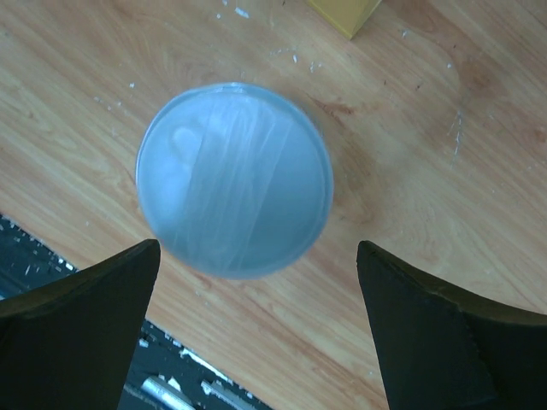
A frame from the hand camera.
Operator: depth of the spot at pixel (432, 324)
Use inches.
Robot: approx. 3.0 in
Operator: depth of the spot at pixel (245, 189)
Use inches.
Robot: approx. 4.7 in
Operator: depth of the spot at pixel (132, 28)
Use inches.
Robot: approx. 7.5 in
Operator: depth of the spot at pixel (404, 231)
Use inches.
Robot: approx. 8.1 in
Operator: depth of the spot at pixel (56, 277)
Use inches.
Robot: approx. 9.9 in
Operator: depth of the spot at pixel (77, 87)
Use inches.
Robot: approx. 8.1 in
Operator: depth from camera for the spot at pixel (55, 48)
Use inches.
Robot: approx. 7.9 in
